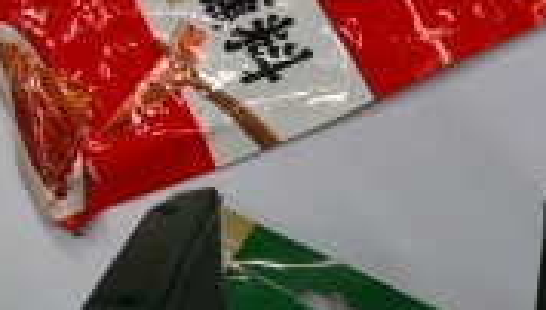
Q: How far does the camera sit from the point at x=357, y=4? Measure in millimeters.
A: The camera is 239mm from the point at x=357, y=4.
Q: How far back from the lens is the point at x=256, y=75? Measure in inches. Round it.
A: Depth: 9in.
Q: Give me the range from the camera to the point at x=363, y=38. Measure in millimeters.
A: About 234mm from the camera.
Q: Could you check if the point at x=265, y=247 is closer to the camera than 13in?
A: yes
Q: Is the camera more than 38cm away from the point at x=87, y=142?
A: no
